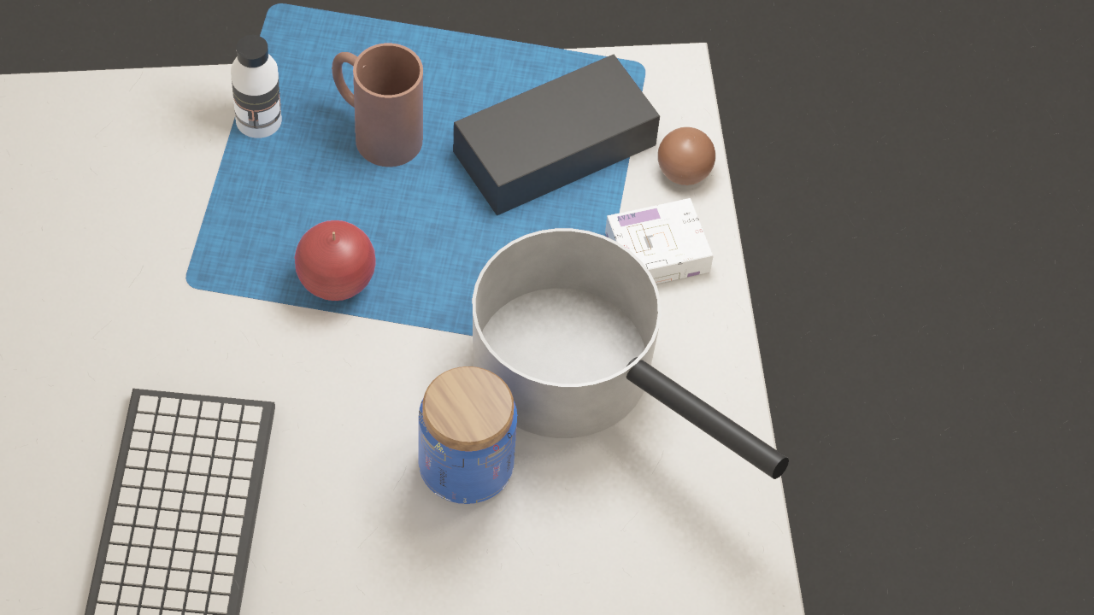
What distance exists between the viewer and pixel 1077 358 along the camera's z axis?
2.964 metres

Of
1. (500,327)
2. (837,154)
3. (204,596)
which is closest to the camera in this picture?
(204,596)

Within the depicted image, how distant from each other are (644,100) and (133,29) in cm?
112.4

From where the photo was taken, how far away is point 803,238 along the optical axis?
3045mm

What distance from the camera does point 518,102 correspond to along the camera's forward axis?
2280 millimetres

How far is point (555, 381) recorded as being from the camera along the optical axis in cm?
216.2

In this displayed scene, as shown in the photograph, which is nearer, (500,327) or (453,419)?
(453,419)

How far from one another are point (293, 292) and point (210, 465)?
0.206 metres

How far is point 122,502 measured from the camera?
205.8 cm

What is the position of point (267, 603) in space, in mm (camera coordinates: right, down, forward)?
(-243, 257, 2031)

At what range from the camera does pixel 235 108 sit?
2.283 meters

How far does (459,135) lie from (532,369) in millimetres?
255

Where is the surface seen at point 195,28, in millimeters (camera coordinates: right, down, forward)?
(-479, -380, 3189)

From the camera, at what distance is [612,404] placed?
210.5cm

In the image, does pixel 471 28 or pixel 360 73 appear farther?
pixel 471 28

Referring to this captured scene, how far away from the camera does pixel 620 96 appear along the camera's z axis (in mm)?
2290

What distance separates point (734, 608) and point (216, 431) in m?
0.489
